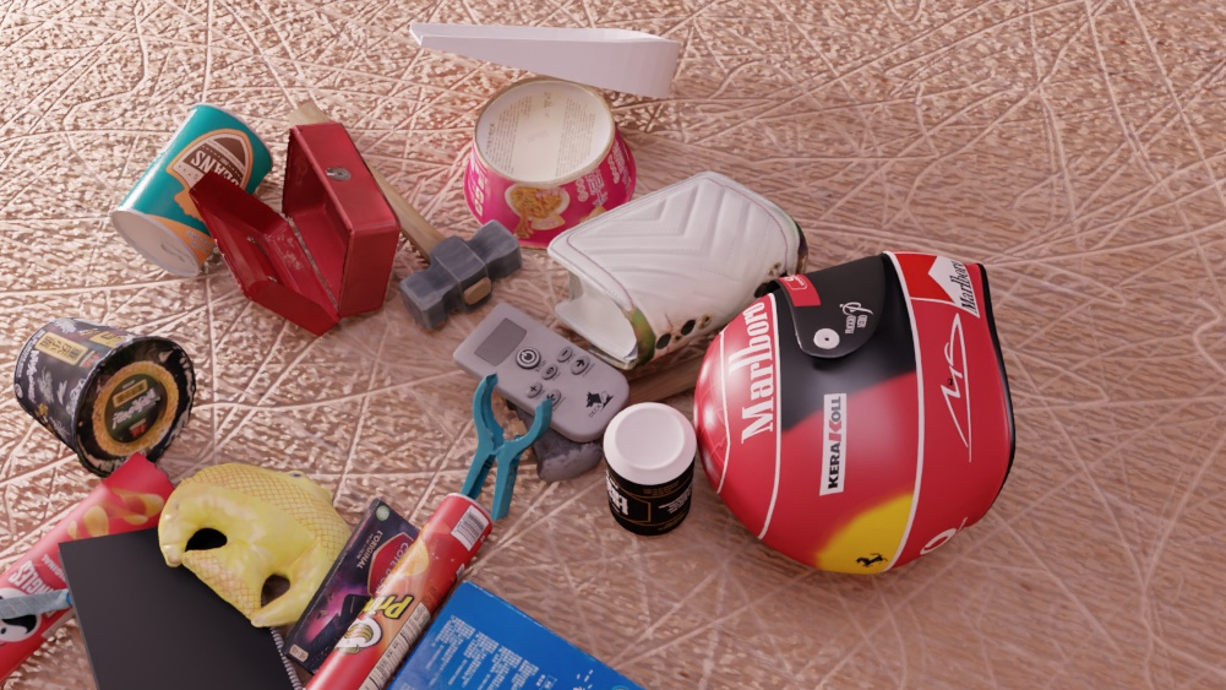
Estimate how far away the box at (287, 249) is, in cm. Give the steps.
Opposite edges: (289, 131), (383, 304)
Actual size ≈ 18.7 cm
Size in pixels = √((383 − 289)² + (304 − 131)²) = 197 px
Focal length ≈ 1120 px
Distance = focal length × actual size ÷ size in pixels = 1120 × 18.7 ÷ 197 = 106.3 cm
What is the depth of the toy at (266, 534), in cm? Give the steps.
Opposite edges: (178, 485), (324, 578)
Actual size ≈ 14.9 cm
Size in pixels = √((324 − 178)² + (578 − 485)²) = 173 px
Distance = focal length × actual size ÷ size in pixels = 1120 × 14.9 ÷ 173 = 96.5 cm
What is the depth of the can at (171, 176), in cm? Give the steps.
Opposite edges: (249, 127), (146, 259)
Actual size ≈ 16.9 cm
Size in pixels = √((249 − 146)² + (259 − 127)²) = 167 px
Distance = focal length × actual size ÷ size in pixels = 1120 × 16.9 ÷ 167 = 113.3 cm
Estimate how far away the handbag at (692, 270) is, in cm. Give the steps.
Opposite edges: (559, 318), (789, 215)
Actual size ≈ 22.5 cm
Size in pixels = √((789 − 559)² + (318 − 215)²) = 252 px
Distance = focal length × actual size ÷ size in pixels = 1120 × 22.5 ÷ 252 = 100.0 cm
